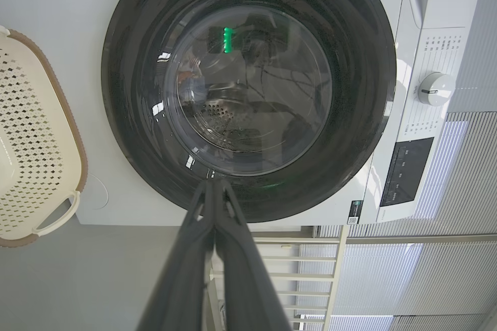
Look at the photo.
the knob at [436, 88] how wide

Probably around 5 cm.

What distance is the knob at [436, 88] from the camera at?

The knob at [436, 88] sits about 37 cm away.

